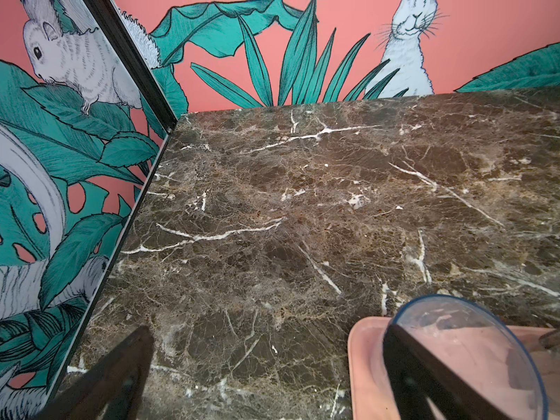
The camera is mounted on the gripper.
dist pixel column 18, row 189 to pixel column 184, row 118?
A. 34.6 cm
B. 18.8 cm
A
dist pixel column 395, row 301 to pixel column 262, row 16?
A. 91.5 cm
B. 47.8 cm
B
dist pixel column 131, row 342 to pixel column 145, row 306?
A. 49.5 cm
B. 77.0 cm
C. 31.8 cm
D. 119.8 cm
C
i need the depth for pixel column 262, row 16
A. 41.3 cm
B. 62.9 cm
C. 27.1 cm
A
